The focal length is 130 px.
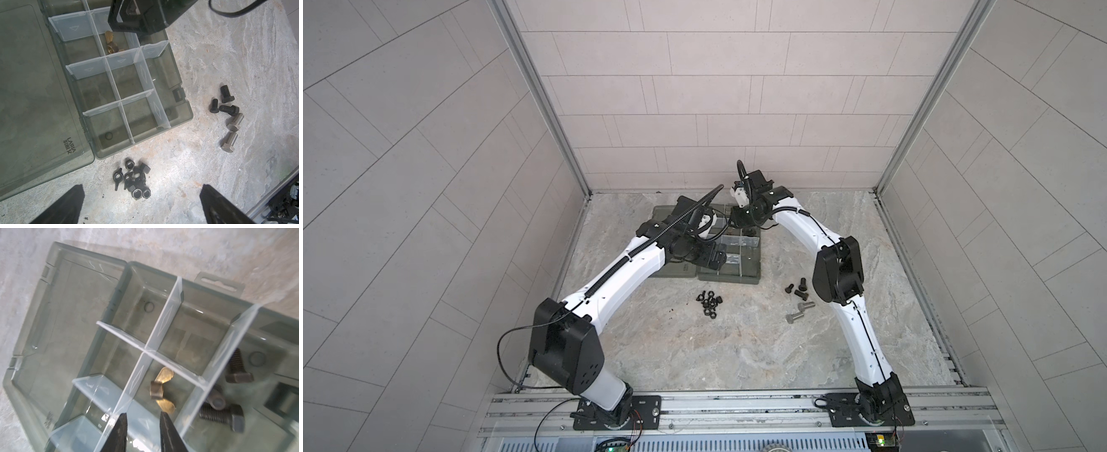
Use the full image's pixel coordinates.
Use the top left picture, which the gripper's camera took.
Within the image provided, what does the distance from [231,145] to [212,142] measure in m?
0.04

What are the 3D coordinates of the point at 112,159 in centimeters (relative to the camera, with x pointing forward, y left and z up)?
(24.8, 7.7, -9.1)

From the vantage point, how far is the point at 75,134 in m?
0.22

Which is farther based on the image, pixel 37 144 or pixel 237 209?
pixel 37 144

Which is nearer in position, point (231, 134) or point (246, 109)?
point (231, 134)

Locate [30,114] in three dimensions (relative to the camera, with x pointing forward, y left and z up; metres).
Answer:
(0.214, 0.216, -0.003)

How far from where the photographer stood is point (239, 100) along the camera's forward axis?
36.7 centimetres

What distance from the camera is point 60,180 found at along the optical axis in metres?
0.22

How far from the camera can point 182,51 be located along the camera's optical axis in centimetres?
32.6

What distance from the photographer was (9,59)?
8.42 inches

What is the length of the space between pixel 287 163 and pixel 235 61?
329 mm

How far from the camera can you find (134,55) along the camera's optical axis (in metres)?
0.24

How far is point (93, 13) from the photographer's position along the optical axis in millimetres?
214

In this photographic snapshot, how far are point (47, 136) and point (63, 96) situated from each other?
0.248ft

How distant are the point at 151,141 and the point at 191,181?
13.3 centimetres

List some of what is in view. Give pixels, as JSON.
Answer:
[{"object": "organizer box", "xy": [188, 114]}]

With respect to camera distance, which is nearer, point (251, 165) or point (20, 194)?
point (20, 194)

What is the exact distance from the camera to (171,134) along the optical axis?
0.29 m
